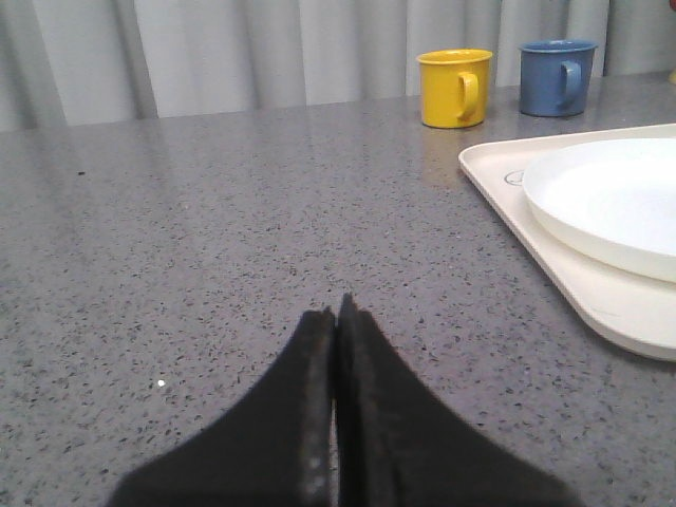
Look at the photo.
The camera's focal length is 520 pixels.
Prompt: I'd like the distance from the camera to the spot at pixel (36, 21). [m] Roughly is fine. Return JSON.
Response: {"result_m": 0.63}

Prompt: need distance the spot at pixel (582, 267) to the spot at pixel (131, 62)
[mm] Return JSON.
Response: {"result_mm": 604}

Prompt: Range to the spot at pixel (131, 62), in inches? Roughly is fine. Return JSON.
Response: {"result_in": 26}

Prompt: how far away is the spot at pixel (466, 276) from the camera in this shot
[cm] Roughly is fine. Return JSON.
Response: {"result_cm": 28}

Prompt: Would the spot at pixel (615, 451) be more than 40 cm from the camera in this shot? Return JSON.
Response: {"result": false}

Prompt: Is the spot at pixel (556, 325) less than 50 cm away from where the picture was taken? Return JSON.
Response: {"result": true}

